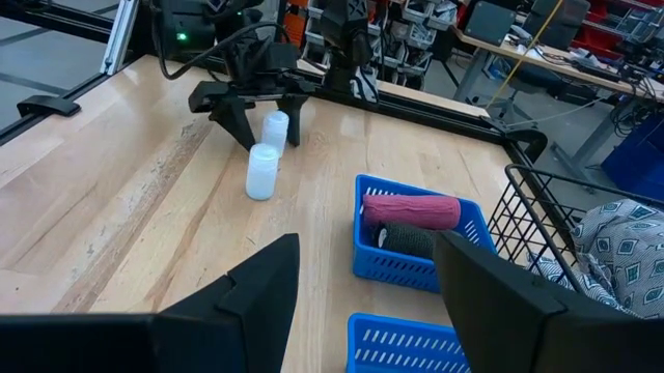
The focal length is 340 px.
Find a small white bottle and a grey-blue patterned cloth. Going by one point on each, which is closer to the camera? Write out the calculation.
Small white bottle: pixel (264, 154), depth ≈ 37.9 cm
Grey-blue patterned cloth: pixel (618, 232), depth ≈ 34.5 cm
Depths: 34.5 < 37.9
Answer: grey-blue patterned cloth
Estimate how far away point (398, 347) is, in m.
0.262
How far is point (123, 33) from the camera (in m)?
0.559
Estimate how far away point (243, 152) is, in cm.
46.6
